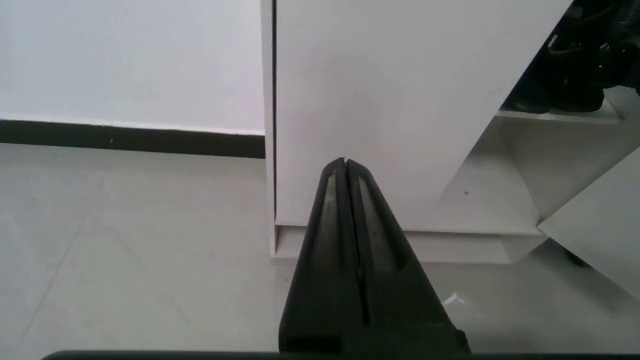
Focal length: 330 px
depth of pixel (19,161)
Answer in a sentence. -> The depth of pixel (19,161) is 0.736 m.
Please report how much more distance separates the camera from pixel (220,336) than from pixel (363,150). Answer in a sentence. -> Seen from the camera, pixel (220,336) lies further off than pixel (363,150) by about 0.160 m.
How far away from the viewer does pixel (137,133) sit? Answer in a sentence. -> Looking through the camera, pixel (137,133) is about 0.748 m away.
